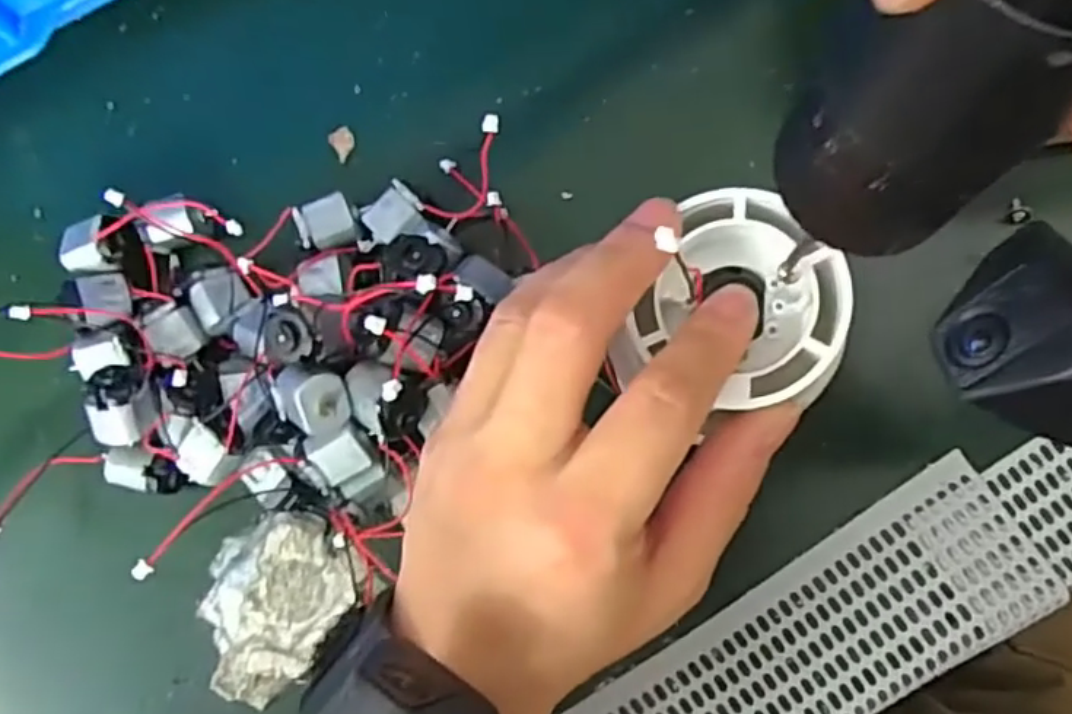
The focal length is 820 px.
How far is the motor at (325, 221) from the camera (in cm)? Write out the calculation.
Edge pixels: (297, 233), (354, 212)
Actual span ≈ 2.2 cm
Span in pixels = √((354 - 297)² + (233 - 212)²) = 61 px
Distance from the camera = focal length · actual span / span in pixels = 820 · 2.2 / 61 = 29.6 cm
